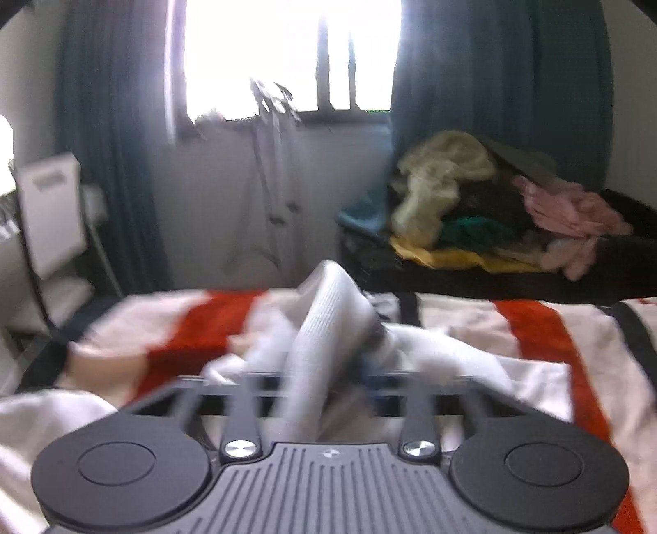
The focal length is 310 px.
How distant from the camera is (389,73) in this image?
1.22 meters

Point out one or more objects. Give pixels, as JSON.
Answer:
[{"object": "white ribbed garment", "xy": [329, 329]}]

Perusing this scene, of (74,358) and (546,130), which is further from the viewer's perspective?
(546,130)

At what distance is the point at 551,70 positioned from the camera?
0.98 m

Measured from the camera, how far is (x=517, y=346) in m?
0.31

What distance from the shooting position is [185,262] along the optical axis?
1.51 meters

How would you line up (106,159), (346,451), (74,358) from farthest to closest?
(106,159)
(74,358)
(346,451)

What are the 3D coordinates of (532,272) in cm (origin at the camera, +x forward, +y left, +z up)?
(89.6, -68.0, 5.1)

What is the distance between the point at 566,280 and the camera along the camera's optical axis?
2.814 ft

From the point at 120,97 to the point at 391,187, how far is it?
139.5cm

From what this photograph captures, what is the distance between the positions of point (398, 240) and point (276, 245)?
598mm

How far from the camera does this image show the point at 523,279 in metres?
0.87

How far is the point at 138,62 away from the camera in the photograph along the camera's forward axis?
3.103 feet

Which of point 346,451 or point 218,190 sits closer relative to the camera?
point 346,451

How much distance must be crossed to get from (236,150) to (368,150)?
1.983ft

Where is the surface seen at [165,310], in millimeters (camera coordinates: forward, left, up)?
(341, 209, -29)

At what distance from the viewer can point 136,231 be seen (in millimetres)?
1317

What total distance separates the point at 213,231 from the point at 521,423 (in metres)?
1.56
